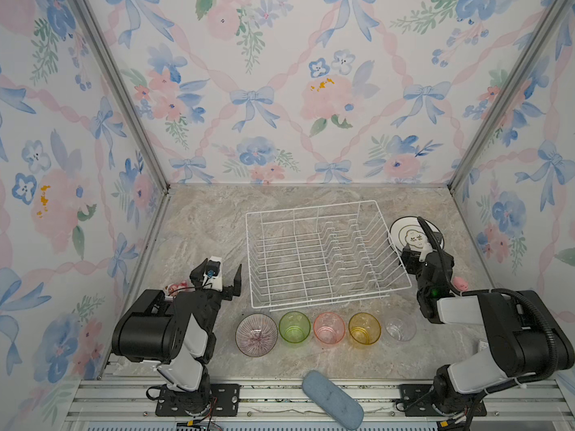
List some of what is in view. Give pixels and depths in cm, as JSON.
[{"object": "green plastic cup", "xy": [295, 326], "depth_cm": 86.3}, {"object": "pink plastic cup", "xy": [329, 328], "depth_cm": 86.3}, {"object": "clear glass cup", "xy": [397, 329], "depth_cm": 86.6}, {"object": "yellow plastic cup", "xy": [364, 328], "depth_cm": 85.8}]
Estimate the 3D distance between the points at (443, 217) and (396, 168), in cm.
26.1
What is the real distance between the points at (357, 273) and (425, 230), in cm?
31.0
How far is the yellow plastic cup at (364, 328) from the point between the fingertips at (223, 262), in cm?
44.7
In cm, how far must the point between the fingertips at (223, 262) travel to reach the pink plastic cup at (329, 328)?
35.9
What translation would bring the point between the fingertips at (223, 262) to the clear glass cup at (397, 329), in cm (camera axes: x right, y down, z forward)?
50.2, 18.9, -2.0
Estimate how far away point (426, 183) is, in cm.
126.7
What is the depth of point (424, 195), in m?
1.201
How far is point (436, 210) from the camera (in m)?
1.159
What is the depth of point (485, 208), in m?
1.075
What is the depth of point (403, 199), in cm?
119.1
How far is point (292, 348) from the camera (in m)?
0.838
